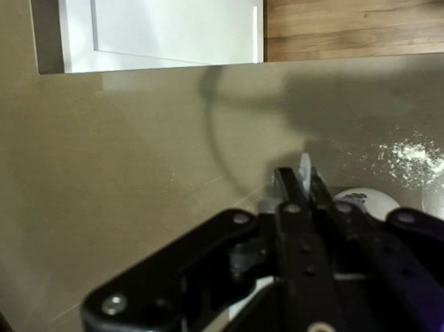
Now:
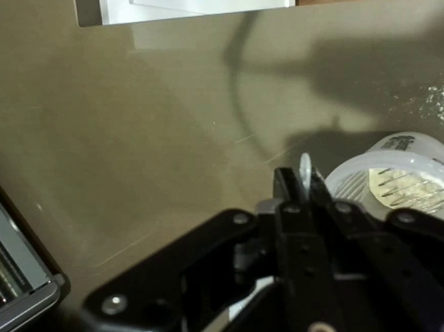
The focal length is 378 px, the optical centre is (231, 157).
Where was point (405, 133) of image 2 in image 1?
[358, 190]
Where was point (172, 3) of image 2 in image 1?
[138, 49]
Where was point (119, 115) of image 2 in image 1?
[77, 163]
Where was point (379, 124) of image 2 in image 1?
[335, 179]
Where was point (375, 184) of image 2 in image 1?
hidden
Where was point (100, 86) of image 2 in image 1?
[58, 133]
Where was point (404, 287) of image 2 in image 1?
on the gripper
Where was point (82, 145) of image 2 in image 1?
[38, 192]
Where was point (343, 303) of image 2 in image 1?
on the gripper
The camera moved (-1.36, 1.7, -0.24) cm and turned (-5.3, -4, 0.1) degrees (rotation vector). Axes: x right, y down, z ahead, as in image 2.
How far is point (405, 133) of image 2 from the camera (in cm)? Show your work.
Match in image 1: (358, 190)
Lens distortion: small
With the camera's turn undone = (358, 190) rotated by (5.3, 4, -0.1) degrees = (388, 155)
Disparity in y = 155 - 133 = 22 px
Pixels from centre = 155 - 157 = -2 px
Depth = (focal length * move down - pixels from centre * move ahead) / disparity = (378 * 1.7 - (-2) * (-0.24)) / 22 = (642.6 - 0.48) / 22 = 642.12 / 22 = 29.2 cm
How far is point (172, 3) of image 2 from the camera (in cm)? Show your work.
Match in image 1: (138, 49)
Lens distortion: small
With the camera's turn undone = (138, 49) rotated by (5.3, 4, -0.1) degrees = (163, 12)
Disparity in x = 163 - 172 = -9 px, too small to triangulate
Depth by eye ~ 62.7 cm
